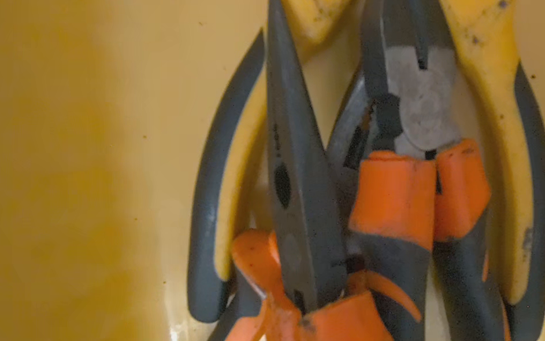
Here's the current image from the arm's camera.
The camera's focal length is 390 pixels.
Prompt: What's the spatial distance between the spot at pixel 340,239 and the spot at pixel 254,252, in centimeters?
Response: 3.4 centimeters

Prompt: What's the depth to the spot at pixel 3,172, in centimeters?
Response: 9.4 centimeters

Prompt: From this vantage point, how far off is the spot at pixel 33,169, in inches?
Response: 4.0 inches

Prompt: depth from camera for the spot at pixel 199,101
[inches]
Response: 4.9 inches

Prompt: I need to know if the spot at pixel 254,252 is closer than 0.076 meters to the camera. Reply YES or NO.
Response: NO

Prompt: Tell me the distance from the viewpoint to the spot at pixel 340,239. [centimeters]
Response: 8.3 centimeters

